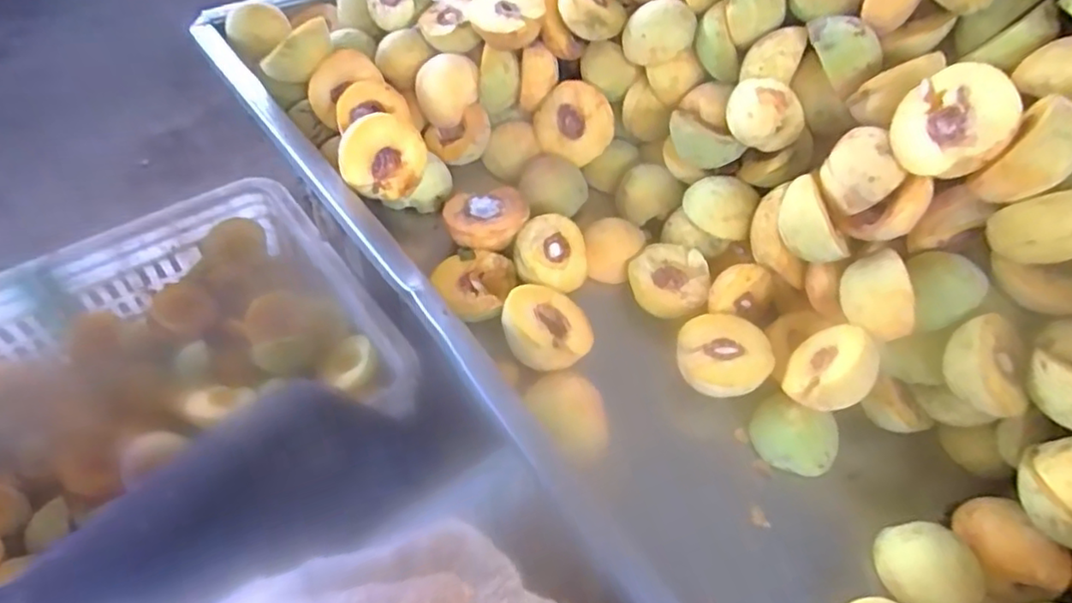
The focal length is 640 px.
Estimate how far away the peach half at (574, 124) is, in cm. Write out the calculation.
Opposite edges: (580, 80), (580, 168)
Real size ≈ 8.4 cm
Apparent size = 168 − 80 = 88 px
Depth = focal length × real size / apparent size = 640 × 8.4 / 88 = 61.1 cm
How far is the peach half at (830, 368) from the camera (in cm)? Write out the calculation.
Opposite edges: (786, 368), (879, 368)
Real size ≈ 6.7 cm
Apparent size = 879 − 786 = 93 px
Depth = focal length × real size / apparent size = 640 × 6.7 / 93 = 46.1 cm
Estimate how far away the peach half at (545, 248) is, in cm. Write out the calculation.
Opposite edges: (558, 213), (558, 291)
Real size ≈ 6.5 cm
Apparent size = 291 − 213 = 78 px
Depth = focal length × real size / apparent size = 640 × 6.5 / 78 = 53.3 cm
